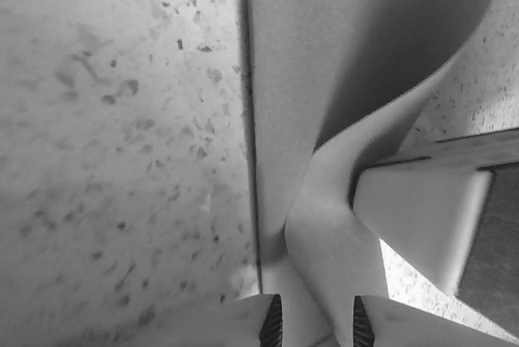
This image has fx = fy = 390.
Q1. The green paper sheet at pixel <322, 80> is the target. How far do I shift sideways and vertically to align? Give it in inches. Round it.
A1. right by 0 inches / up by 2 inches

